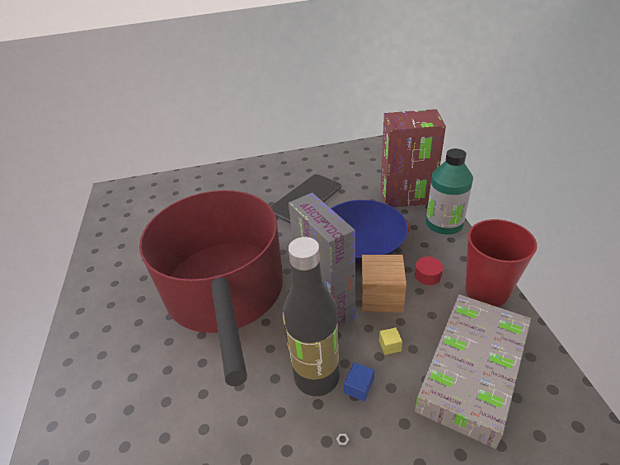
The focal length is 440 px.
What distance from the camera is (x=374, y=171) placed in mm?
938

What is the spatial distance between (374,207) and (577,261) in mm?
1196

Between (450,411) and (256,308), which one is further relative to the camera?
(256,308)

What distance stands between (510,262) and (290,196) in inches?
17.21

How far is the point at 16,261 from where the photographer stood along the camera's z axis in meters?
1.818

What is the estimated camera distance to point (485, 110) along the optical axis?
99.78 inches

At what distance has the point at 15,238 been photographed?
1934 mm

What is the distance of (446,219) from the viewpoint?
756mm

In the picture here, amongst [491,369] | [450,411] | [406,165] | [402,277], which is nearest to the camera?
[450,411]

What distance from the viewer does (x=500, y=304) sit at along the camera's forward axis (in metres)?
0.652

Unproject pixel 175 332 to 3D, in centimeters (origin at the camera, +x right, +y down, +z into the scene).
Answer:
(-20.0, 14.8, 65.4)

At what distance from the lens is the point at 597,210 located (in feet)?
5.980

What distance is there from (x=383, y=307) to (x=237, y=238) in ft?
0.945

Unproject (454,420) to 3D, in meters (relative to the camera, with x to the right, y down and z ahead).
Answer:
(0.165, 0.215, 0.509)

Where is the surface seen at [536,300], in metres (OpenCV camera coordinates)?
(0.756, 0.227, 1.500)

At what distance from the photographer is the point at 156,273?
0.589m

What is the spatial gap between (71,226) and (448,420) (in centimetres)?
192.4

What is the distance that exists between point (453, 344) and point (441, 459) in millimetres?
136

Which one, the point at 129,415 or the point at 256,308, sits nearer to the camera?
the point at 129,415

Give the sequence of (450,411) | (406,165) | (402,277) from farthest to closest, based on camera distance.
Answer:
(406,165)
(402,277)
(450,411)

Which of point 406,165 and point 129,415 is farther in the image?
point 406,165

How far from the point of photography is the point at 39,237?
1932 mm

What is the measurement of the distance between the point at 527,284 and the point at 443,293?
1.037m
